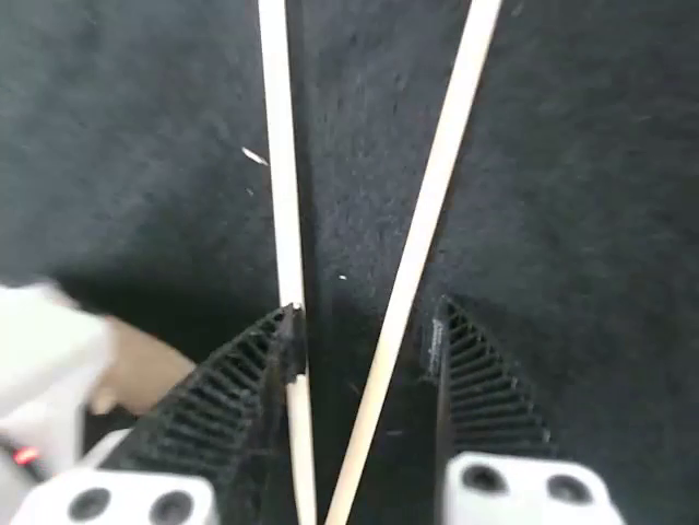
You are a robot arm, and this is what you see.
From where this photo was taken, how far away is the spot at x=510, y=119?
Maybe 12.2 cm.
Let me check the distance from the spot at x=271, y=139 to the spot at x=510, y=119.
Just about 6.1 cm.
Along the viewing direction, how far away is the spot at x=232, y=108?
13.1 cm or so.
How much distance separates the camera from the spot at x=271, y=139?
I'd say 13.1 cm.
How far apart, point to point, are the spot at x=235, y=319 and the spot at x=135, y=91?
6.8 cm
